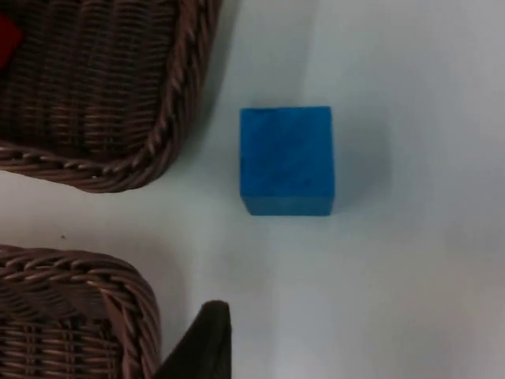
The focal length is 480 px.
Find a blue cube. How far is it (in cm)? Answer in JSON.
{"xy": [285, 160], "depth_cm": 25.0}
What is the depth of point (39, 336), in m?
0.276
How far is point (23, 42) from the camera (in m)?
0.324
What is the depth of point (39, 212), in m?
0.310
